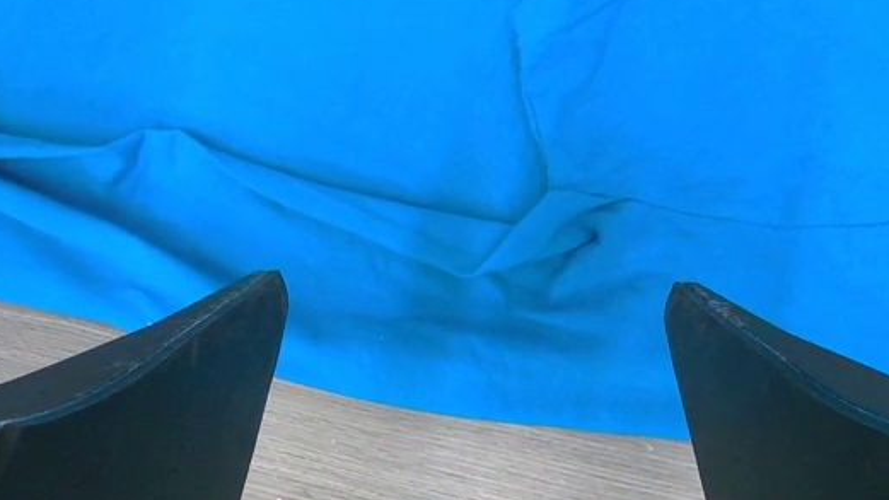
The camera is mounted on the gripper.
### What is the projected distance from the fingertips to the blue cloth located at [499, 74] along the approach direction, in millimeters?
150 millimetres

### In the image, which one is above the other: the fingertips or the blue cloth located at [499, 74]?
the blue cloth located at [499, 74]

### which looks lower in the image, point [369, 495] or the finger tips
point [369, 495]

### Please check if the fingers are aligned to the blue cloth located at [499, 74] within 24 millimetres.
no

